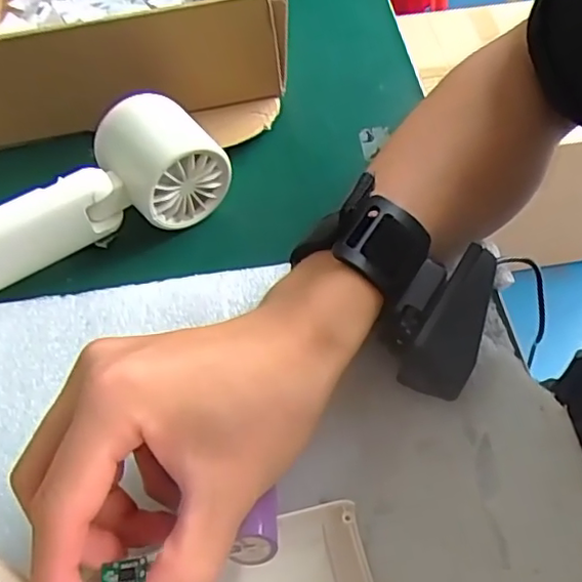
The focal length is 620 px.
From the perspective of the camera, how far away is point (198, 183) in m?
0.34

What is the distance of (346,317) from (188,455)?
0.08 m

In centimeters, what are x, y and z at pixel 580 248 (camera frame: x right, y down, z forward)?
(57.1, -8.4, 118.3)

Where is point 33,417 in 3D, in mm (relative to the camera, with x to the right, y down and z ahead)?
(-116, 57, 285)

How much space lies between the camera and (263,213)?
387 millimetres

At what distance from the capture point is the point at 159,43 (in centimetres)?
36.3

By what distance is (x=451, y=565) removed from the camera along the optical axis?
23.5 centimetres

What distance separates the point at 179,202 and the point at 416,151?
13.1 centimetres

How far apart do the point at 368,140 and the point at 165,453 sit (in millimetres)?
257

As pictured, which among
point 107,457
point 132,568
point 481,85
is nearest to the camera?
point 107,457

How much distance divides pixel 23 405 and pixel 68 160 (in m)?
0.19

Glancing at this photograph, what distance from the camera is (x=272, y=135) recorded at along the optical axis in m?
0.39

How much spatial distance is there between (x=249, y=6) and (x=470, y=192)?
17.2 cm

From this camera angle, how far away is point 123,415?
18.9 cm

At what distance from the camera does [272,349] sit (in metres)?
0.22

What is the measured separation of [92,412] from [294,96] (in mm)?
281

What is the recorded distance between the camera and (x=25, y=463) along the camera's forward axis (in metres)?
0.21

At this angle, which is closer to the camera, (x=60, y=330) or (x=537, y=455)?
(x=537, y=455)

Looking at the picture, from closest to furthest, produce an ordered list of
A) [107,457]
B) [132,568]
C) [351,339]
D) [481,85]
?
[107,457] < [132,568] < [351,339] < [481,85]

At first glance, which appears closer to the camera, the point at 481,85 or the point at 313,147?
the point at 481,85

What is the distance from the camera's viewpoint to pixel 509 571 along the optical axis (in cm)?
23.0

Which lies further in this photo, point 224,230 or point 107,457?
point 224,230

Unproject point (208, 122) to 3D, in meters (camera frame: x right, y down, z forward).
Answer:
(-0.052, -0.108, 0.400)
